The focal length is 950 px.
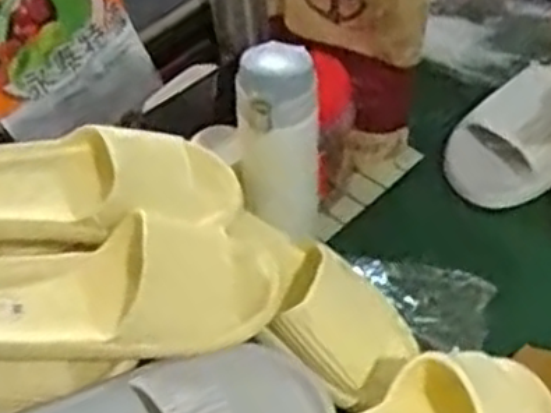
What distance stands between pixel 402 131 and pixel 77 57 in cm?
31.8

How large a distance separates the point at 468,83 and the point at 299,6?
8.73 inches

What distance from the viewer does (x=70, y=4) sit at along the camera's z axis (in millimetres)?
842

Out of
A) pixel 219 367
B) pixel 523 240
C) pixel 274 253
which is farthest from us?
pixel 523 240

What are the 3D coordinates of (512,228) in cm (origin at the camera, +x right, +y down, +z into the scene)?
(21.8, 2.0, 88.3)

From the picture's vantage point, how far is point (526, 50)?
102.7cm

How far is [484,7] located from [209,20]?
0.300 m

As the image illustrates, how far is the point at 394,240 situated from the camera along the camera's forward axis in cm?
89.1

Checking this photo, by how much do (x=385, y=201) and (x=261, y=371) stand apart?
0.291m

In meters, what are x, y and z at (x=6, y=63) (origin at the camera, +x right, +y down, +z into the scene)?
(-0.233, -0.124, 0.823)

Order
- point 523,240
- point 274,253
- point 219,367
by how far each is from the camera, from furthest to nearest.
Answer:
point 523,240, point 274,253, point 219,367

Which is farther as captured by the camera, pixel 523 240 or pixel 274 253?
pixel 523 240

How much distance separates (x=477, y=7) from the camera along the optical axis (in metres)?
1.032

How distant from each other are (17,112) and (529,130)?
0.466 metres

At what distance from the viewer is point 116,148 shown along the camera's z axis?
707mm

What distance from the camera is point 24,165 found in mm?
748

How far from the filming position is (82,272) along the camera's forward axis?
689 millimetres

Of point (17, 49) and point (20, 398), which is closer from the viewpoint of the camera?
point (20, 398)

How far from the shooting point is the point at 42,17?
2.720 feet

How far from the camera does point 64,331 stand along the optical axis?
658mm

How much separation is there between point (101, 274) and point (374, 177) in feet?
1.108

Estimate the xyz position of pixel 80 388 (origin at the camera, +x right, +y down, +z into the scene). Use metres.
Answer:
(-0.141, 0.131, 0.673)

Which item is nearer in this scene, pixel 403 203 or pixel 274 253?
pixel 274 253
